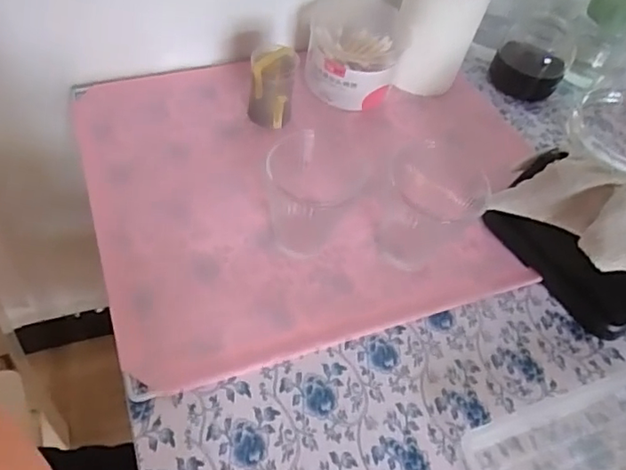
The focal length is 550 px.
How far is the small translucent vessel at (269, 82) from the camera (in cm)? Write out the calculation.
Endpoints: (277, 45), (266, 128)
Actual size ≈ 8.4 cm
Apparent size = √((277 - 266)² + (128 - 45)²) = 84 px
Depth = focal length · actual size / apparent size = 550 · 8.4 / 84 = 55.0 cm
